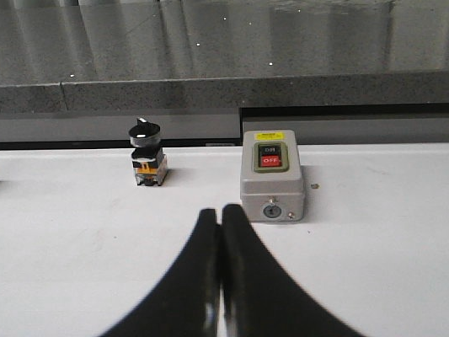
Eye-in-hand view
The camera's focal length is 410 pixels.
| the black-knobbed selector switch physical width (metres) | 0.033 |
| the grey control box width (real) (metres) | 0.058 |
| less depth (the grey control box vs the black-knobbed selector switch) | grey control box |
| 3D distance between the black-knobbed selector switch located at (145, 153) and the grey control box located at (271, 174) (metres) | 0.146 |
